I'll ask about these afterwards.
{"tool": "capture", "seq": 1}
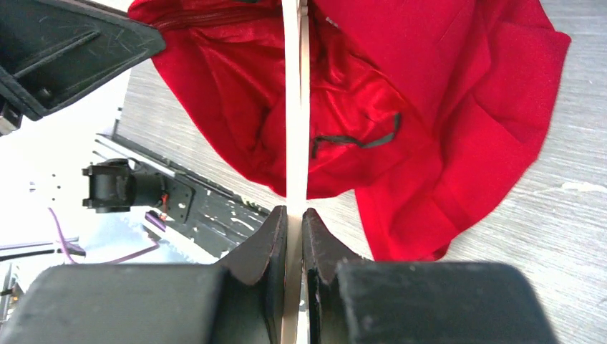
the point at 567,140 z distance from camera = 0.284 m
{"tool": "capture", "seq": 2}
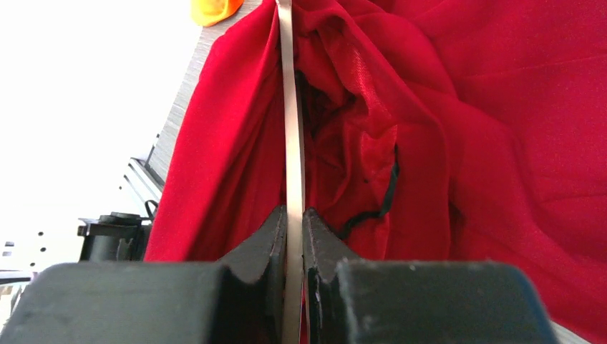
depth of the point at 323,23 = 0.174 m
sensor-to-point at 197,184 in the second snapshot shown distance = 0.139 m
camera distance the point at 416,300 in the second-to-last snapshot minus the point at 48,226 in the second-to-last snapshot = -0.702 m
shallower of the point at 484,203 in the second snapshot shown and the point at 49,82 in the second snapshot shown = the point at 484,203 in the second snapshot shown
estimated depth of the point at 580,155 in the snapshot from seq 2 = 0.176 m
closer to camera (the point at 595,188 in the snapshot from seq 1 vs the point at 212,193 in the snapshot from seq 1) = the point at 595,188 in the snapshot from seq 1
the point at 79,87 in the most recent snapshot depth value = 0.599 m
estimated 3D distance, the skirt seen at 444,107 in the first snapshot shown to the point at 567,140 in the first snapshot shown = 0.112 m
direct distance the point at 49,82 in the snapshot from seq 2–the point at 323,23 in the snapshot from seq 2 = 0.624 m
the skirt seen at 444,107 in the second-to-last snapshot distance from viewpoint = 0.316 m
